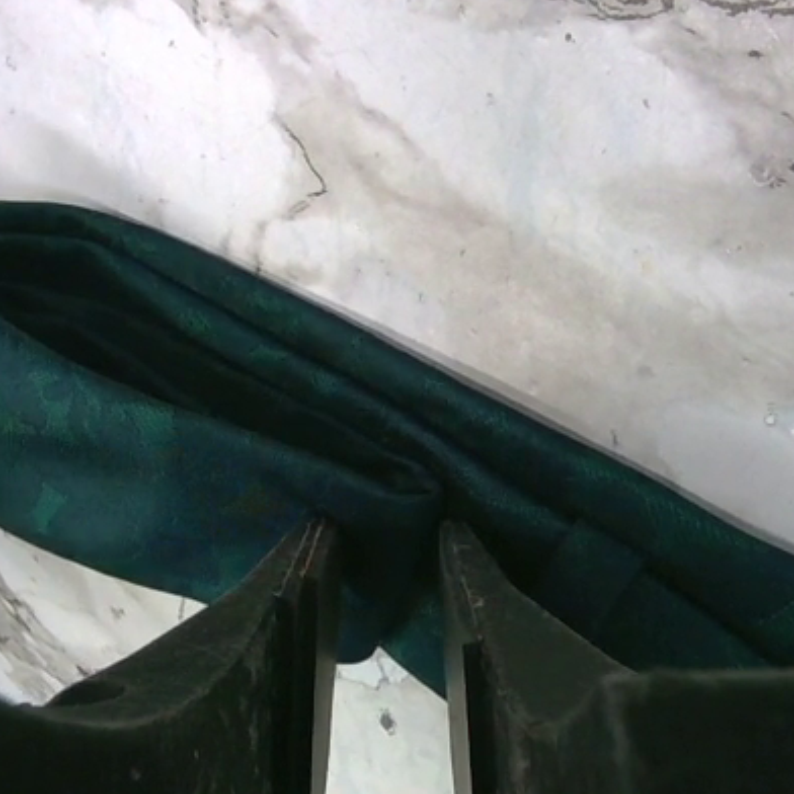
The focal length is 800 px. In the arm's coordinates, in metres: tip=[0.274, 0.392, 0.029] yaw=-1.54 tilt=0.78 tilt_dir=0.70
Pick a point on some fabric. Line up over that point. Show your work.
Fabric: at (130, 402)
Spot straight below the gripper: (386, 541)
Error right in the image ≈ -0.039 m
Error up in the image ≈ 0.028 m
Image right, in the arm's axes = (cos(yaw), sin(yaw)) = (cos(-1.54), sin(-1.54)) = (0.031, -1.000)
Image up, in the arm's axes = (-sin(yaw), cos(yaw)) = (1.000, 0.031)
Move = error right * image right + error up * image up = -0.039 * (0.031, -1.000) + 0.028 * (1.000, 0.031) = (0.027, 0.040) m
Goal = tip + move = (0.274, 0.392) + (0.027, 0.040) = (0.301, 0.432) m
Length of the move = sqrt(0.027^2 + 0.040^2) = 0.048 m
Lined up already (within 0.02 m)? 0.048 >= 0.02, so no
